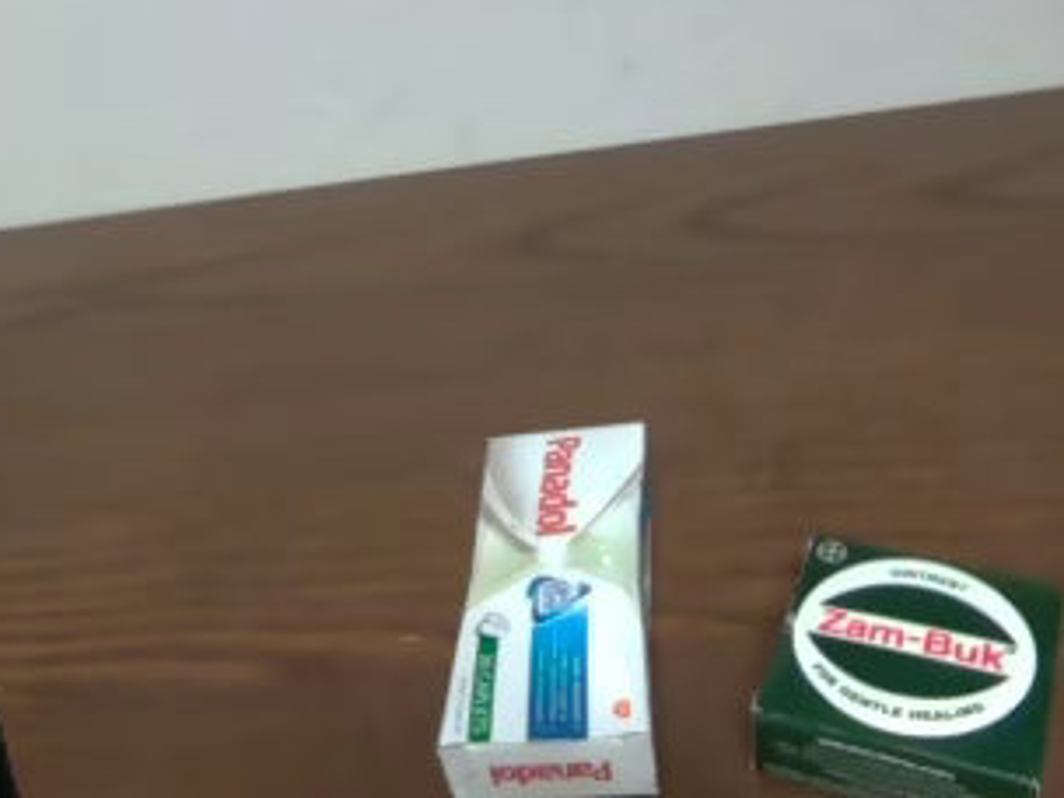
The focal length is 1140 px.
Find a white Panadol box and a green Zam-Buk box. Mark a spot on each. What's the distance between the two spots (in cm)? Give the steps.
White Panadol box: at (547, 722), depth: about 26.7 cm
Green Zam-Buk box: at (911, 670), depth: about 26.5 cm
Gap in the image plane: about 8.6 cm
Depth gap = 26.7 - 26.5 = 0.2 cm
Total distance = sqrt(gap in the image plane^2 + depth gap^2) = sqrt(8.6^2 + 0.2^2) = 8.6 cm
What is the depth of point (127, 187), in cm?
62.6
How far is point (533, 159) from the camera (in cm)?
61.2
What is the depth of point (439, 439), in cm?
41.2
